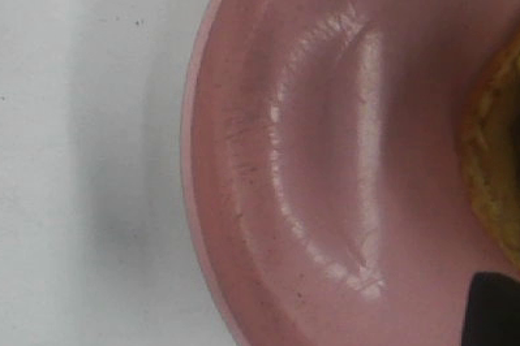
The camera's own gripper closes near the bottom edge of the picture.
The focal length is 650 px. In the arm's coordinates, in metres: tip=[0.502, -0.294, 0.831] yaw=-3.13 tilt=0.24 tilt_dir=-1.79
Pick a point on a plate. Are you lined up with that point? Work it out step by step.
Plate: at (334, 200)
Where the gripper would land: (169, 228)
Offset right in the image: about 0.051 m
Offset up in the image: about 0.009 m
Image right, in the arm's axes = (cos(yaw), sin(yaw)) = (cos(-3.13), sin(-3.13)) = (-1.000, -0.012)
Image up, in the arm's axes = (-sin(yaw), cos(yaw)) = (0.012, -1.000)
Move = offset right * image right + offset up * image up = 0.051 * (-1.000, -0.012) + 0.009 * (0.012, -1.000) = (-0.051, -0.010) m
New position = tip + move = (0.502, -0.294) + (-0.051, -0.010) = (0.451, -0.304) m
Distance to move = sqrt((-0.051)^2 + (-0.010)^2) = 0.052 m
Lined up (within 0.02 m)? 0.052 >= 0.02, so no
